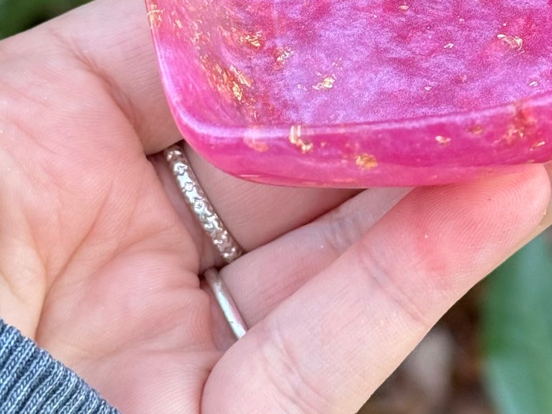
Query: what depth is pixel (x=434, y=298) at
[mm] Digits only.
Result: 230
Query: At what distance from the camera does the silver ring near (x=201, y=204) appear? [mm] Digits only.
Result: 256
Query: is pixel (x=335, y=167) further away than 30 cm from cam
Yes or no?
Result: no
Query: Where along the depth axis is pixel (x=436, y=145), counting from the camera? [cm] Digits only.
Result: 20.8
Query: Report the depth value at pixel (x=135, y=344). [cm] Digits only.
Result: 24.2
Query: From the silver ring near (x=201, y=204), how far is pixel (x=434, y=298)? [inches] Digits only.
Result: 1.7
